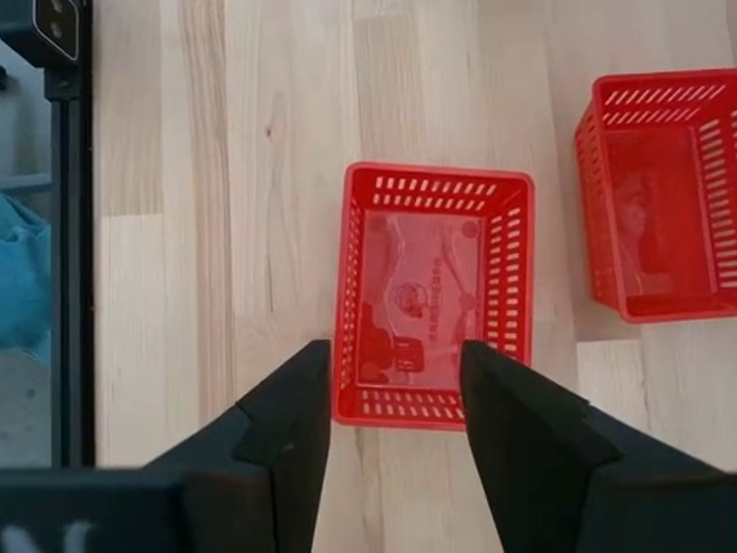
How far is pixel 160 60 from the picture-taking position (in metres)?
0.35

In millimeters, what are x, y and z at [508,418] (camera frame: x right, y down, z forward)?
(23, 23, 81)

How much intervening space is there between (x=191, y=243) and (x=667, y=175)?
0.34 metres

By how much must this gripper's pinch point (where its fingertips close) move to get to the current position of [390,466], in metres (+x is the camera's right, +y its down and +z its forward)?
(0.008, 0.109, 0.227)

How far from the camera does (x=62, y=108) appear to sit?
34.2 cm

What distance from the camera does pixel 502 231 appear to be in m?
0.33

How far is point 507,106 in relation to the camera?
1.189 ft

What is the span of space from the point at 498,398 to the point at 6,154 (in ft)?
4.33

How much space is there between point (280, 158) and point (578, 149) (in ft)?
0.69

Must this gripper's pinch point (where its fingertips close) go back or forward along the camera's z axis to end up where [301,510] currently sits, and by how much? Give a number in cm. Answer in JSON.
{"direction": "back", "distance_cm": 4.0}

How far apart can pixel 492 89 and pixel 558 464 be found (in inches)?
13.47

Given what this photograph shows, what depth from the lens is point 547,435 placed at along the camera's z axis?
69 millimetres

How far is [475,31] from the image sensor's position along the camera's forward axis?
366 mm

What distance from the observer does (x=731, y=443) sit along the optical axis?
1.145 feet

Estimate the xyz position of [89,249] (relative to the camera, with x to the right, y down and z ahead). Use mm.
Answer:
(-196, -19, 343)

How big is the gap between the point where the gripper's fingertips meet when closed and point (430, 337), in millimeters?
239

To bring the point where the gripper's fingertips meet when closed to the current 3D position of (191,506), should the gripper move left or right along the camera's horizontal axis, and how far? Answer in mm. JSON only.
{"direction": "left", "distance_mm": 20}

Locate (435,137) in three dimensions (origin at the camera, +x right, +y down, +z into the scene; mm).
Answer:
(47, -99, 358)

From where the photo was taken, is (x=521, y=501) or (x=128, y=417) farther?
(x=128, y=417)

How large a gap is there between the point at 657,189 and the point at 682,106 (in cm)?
5.7

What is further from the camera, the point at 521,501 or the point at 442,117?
the point at 442,117

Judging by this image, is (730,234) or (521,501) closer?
(521,501)

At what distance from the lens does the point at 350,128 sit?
1.166 feet

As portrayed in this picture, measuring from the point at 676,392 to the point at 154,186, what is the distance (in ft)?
1.29

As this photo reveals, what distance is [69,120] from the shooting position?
1.119ft
